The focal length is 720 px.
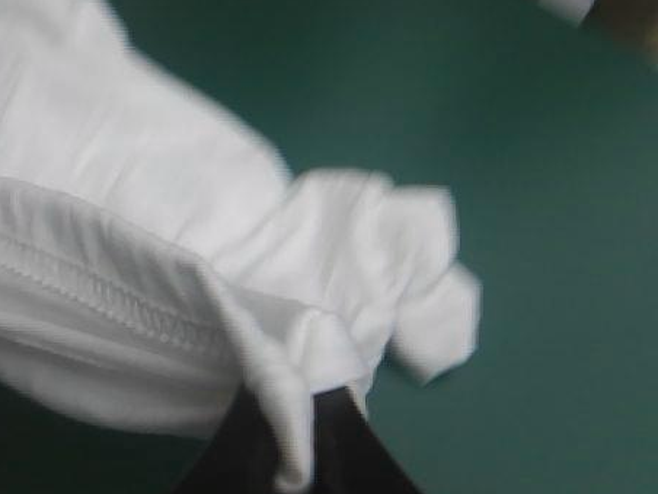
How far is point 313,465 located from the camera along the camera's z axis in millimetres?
92

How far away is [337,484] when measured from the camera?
86 mm

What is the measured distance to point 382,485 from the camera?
0.086 m

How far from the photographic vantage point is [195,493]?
0.270ft

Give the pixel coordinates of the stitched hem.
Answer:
(69, 274)

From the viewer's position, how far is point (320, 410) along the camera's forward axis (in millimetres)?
105
